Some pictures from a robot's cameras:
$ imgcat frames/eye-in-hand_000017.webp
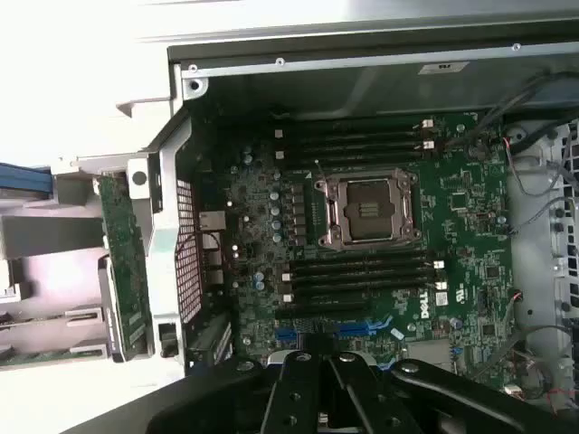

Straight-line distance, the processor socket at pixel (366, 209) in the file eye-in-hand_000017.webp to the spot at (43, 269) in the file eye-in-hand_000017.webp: 33.3 centimeters.
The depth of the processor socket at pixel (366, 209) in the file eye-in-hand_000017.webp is 35.6 centimeters.
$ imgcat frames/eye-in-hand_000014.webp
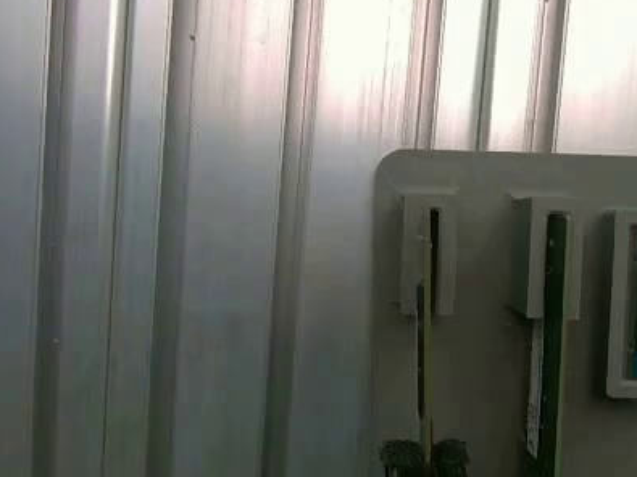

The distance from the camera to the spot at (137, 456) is 21.9 centimeters.
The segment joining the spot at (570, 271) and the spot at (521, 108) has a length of 6.0 centimeters.
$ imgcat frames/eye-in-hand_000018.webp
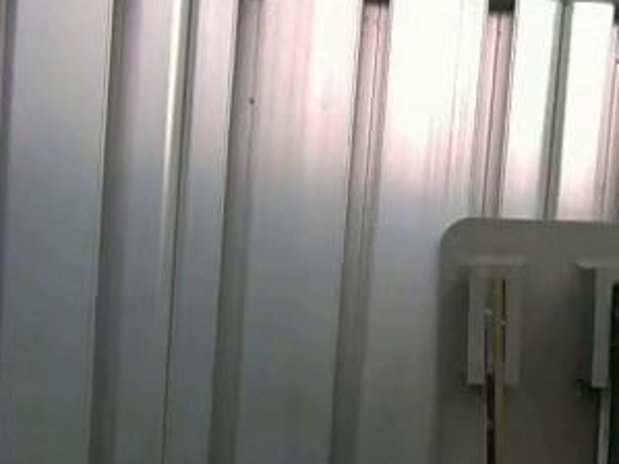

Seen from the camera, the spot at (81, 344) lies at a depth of 27.7 centimeters.
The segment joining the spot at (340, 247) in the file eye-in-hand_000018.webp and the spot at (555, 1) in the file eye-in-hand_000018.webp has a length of 10.4 centimeters.
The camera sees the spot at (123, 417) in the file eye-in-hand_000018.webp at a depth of 27.3 centimeters.
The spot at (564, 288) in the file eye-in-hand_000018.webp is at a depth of 24.5 centimeters.
